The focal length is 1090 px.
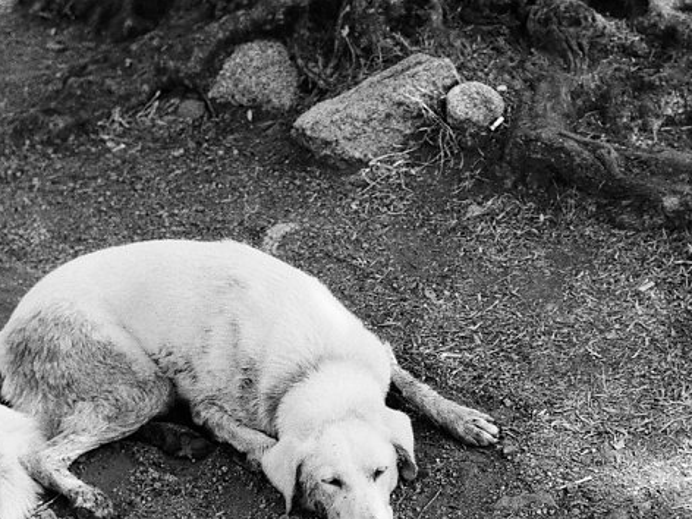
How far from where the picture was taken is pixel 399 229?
6307 millimetres

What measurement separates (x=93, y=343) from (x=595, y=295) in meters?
2.49

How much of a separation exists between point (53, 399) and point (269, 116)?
2.91 metres

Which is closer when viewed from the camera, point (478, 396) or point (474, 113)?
point (478, 396)

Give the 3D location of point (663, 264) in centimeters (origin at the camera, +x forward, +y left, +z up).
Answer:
(561, -167, -3)

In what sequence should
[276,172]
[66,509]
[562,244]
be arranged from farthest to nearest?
[276,172] → [562,244] → [66,509]

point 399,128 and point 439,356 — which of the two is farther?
point 399,128

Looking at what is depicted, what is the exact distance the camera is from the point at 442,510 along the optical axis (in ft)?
15.2

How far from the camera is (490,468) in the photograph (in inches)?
189

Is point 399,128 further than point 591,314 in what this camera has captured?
Yes

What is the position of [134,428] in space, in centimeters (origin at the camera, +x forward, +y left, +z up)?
(517, 97, -78)

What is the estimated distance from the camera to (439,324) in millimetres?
5637

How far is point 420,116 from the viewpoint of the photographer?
6719 millimetres

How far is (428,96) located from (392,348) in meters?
1.94

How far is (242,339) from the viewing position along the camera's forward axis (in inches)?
197

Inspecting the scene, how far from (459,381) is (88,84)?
402 centimetres

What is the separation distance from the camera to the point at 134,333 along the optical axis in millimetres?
5245

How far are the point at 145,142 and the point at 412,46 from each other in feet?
6.36

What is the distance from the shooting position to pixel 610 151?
607 cm

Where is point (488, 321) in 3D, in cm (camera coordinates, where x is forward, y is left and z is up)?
(557, -74, -32)

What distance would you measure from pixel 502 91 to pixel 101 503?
139 inches

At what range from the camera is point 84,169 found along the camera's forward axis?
7.39 m

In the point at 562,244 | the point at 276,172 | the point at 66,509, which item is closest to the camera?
the point at 66,509
